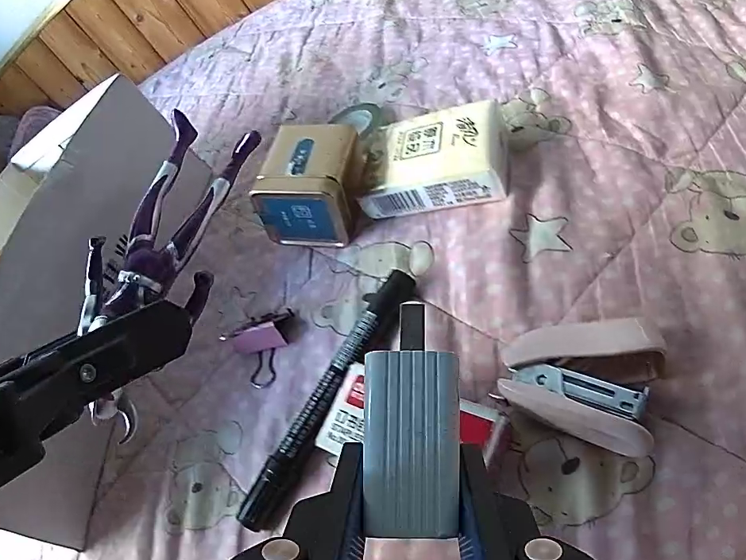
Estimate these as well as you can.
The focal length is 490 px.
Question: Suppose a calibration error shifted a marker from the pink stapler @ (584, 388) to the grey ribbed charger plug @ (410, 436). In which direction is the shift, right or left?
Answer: left

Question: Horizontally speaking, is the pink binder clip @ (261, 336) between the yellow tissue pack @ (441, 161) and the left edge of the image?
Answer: yes

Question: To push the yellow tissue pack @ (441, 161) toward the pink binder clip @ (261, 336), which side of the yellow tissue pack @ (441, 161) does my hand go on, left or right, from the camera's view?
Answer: right

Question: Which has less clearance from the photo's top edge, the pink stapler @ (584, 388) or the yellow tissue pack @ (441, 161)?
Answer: the yellow tissue pack

